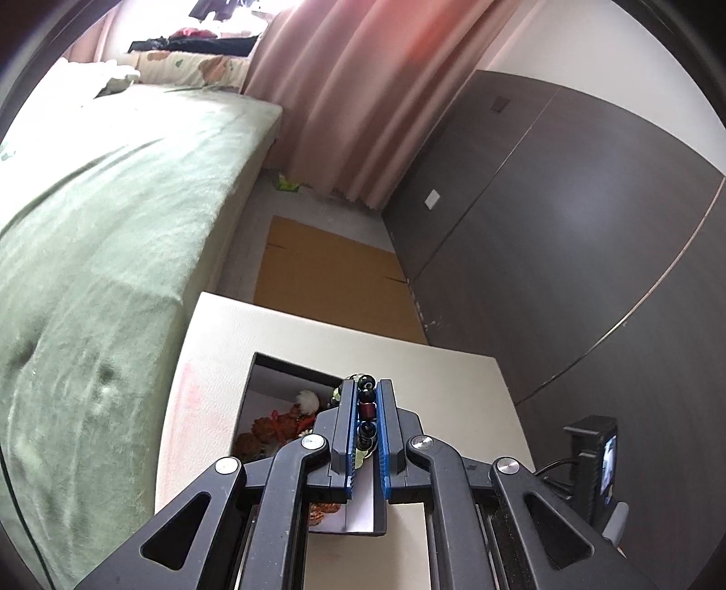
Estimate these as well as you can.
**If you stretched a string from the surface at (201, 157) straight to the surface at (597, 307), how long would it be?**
My estimate is 96 centimetres.

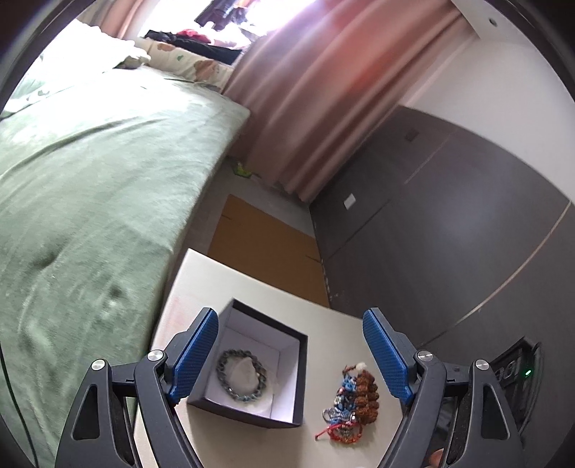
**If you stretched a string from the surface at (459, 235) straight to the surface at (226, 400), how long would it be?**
My estimate is 87 centimetres.

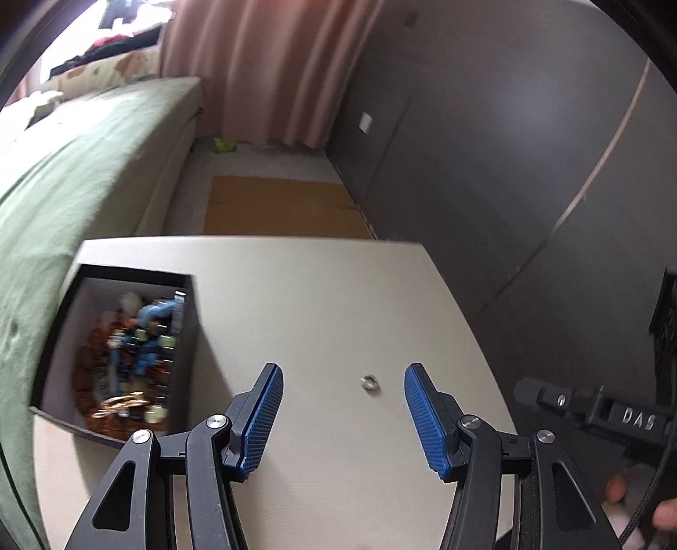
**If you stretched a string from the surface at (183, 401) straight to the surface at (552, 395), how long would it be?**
My estimate is 22 centimetres.

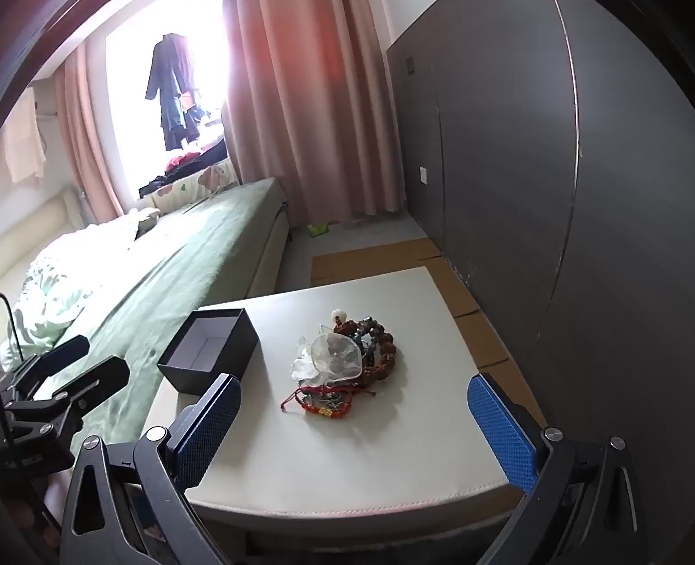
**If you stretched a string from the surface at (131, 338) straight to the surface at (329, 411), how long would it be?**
My estimate is 48 centimetres.

